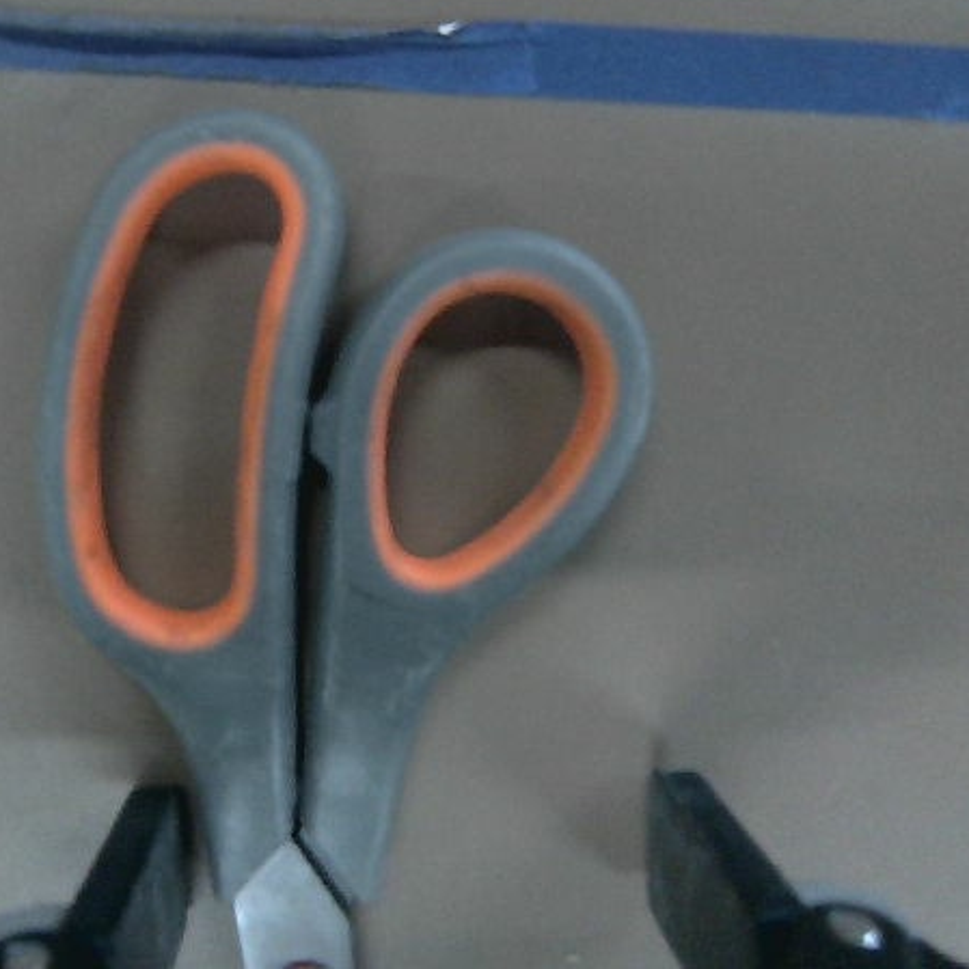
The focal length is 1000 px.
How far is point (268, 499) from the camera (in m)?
0.133
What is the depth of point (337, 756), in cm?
14.3
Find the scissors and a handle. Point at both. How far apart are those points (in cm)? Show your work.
Scissors: at (298, 823), depth ≈ 14.3 cm
Handle: at (216, 665), depth ≈ 13.5 cm
Gap across the image ≈ 2.7 cm
Depth gap = 14.3 - 13.5 = 0.8 cm
Distance = √(gap across the image² + depth gap²) = √(2.7² + 0.8²) = 2.8 cm
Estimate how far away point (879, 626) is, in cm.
14.7
